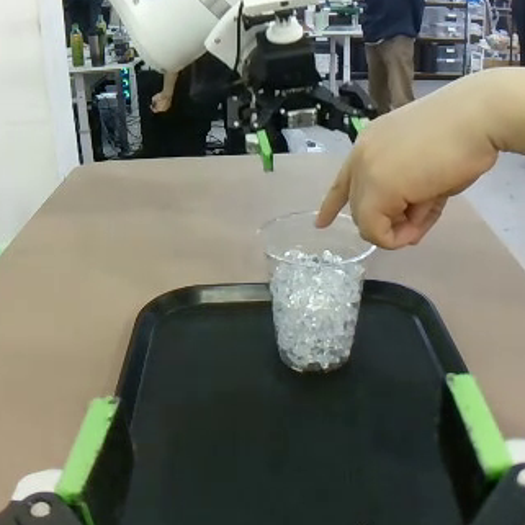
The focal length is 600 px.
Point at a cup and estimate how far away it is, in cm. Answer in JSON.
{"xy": [314, 264], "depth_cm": 38.3}
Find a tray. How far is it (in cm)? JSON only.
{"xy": [278, 476], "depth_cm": 33.9}
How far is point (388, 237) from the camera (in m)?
0.362
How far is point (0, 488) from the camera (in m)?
0.336
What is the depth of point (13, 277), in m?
0.613
